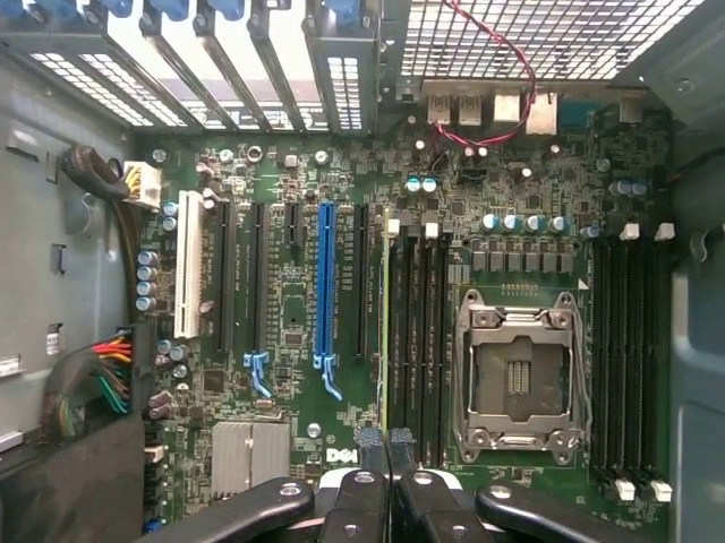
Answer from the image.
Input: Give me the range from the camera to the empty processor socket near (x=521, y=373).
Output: around 26.6 cm
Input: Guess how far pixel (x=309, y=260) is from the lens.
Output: around 27.3 cm
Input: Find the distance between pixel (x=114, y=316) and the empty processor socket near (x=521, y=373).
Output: around 24.4 cm
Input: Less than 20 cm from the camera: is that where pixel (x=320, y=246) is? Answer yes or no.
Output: no
